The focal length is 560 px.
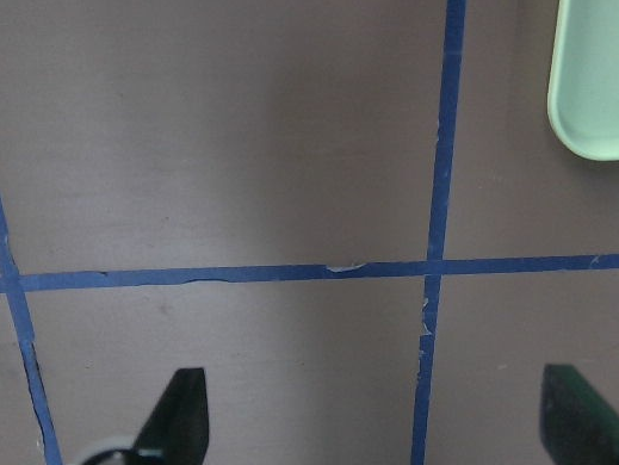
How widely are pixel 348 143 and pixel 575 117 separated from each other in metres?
0.125

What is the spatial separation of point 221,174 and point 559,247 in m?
0.203

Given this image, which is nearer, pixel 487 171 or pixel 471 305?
pixel 487 171

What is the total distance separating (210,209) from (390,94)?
11.4cm

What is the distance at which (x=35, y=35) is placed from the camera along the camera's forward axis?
0.273m

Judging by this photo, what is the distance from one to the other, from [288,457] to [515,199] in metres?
0.222

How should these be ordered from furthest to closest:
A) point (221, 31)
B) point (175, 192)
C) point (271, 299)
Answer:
point (271, 299), point (175, 192), point (221, 31)

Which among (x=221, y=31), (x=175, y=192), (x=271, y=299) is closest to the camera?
(x=221, y=31)

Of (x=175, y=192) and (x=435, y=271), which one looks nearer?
(x=175, y=192)

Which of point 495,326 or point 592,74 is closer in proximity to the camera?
point 592,74

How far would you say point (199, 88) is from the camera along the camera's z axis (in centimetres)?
28.5

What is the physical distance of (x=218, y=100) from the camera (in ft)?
0.945

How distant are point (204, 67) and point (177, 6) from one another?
0.098ft

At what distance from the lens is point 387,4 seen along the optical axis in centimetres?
27.6

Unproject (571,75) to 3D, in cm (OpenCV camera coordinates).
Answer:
(13.9, -8.3, 29.2)

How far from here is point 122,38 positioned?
10.84 inches

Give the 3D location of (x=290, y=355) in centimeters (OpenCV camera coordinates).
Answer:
(-1.2, 7.6, 34.4)

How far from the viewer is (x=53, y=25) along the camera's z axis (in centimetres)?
27.2

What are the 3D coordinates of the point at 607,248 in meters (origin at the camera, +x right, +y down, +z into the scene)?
(0.181, 0.010, 0.331)

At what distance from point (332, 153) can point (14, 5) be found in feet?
0.545

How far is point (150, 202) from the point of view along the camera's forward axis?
0.305 metres

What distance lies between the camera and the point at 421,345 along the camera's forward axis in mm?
348

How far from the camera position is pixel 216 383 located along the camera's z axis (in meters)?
0.347
